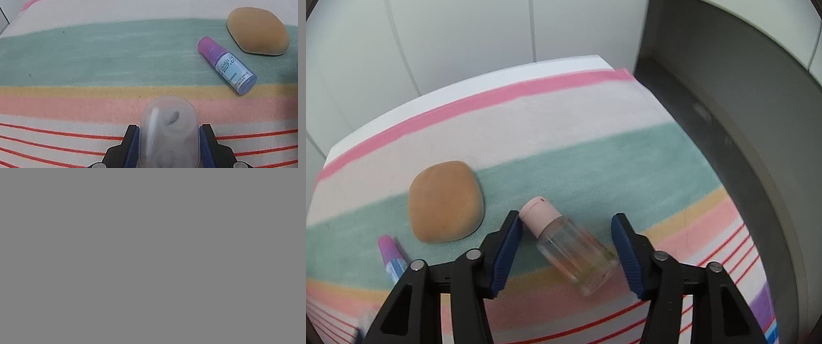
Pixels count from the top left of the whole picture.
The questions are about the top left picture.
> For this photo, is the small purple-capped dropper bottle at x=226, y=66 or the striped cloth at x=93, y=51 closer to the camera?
That would be the small purple-capped dropper bottle.
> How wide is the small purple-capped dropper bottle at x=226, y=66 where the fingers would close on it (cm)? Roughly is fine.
About 2 cm, judging by the image.
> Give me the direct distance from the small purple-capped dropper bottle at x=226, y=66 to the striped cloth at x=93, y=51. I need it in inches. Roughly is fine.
They're about 5 in apart.
